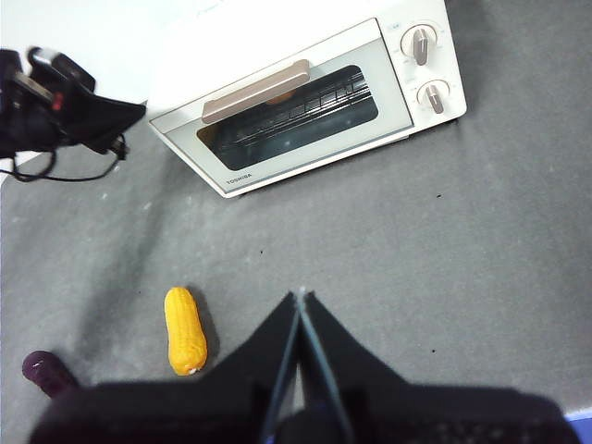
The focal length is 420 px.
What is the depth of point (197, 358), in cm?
50.3
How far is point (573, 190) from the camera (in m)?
0.441
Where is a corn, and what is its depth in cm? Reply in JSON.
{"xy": [188, 347], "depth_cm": 50.4}
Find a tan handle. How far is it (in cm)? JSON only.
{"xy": [294, 76], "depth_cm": 43.4}
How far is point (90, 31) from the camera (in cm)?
81.2
